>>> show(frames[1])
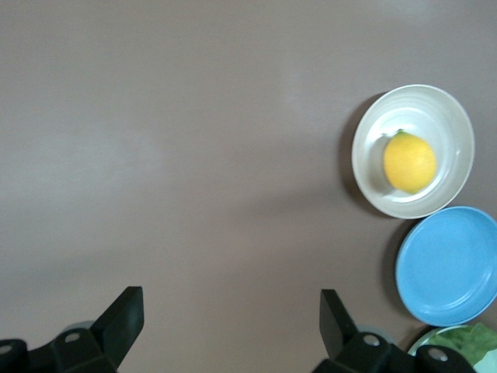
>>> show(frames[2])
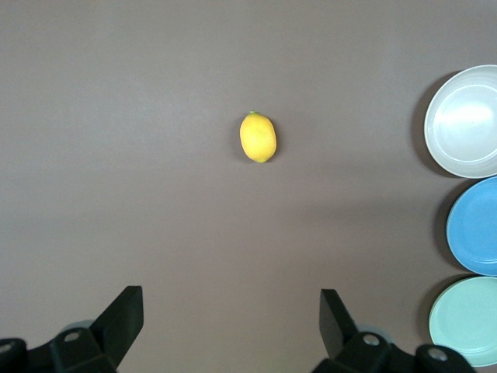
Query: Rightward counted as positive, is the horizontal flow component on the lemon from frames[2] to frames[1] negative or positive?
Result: positive
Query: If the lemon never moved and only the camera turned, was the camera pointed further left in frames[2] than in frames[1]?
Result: no
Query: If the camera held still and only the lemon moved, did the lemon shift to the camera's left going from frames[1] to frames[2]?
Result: yes
